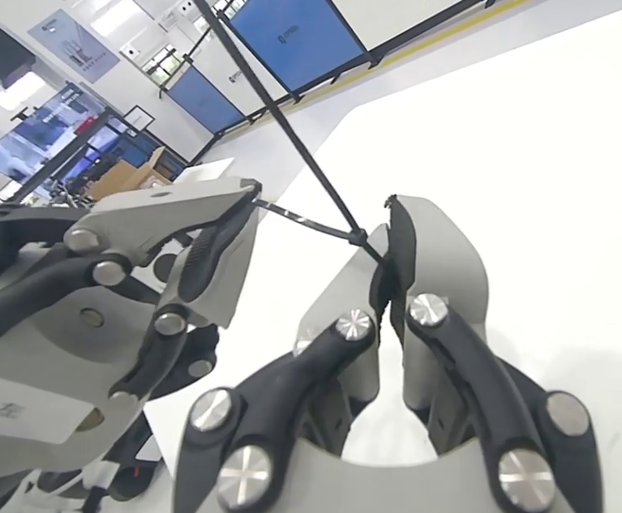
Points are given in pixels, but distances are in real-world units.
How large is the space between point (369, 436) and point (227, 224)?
174 millimetres

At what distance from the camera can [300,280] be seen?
437mm

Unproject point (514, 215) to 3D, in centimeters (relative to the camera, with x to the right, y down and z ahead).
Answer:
(16.1, -3.2, 25.6)

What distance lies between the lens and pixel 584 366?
16.9 cm

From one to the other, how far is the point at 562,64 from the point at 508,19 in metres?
1.996

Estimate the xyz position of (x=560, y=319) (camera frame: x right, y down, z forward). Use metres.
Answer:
(0.148, 0.038, 0.190)

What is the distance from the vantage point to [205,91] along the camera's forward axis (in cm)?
459.1

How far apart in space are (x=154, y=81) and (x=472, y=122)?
17.676 feet

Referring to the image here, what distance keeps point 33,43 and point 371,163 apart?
5.367 m

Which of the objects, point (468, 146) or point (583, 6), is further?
point (583, 6)

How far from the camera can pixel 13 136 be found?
463.9 centimetres

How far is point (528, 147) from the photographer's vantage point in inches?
11.22

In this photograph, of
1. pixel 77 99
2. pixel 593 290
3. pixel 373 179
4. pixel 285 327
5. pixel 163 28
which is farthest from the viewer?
pixel 163 28

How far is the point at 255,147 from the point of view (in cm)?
382.8

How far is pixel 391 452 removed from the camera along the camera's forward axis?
23.0 cm

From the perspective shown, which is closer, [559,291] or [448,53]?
[559,291]

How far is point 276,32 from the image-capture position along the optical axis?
10.667 ft

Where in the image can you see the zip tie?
(230, 53)
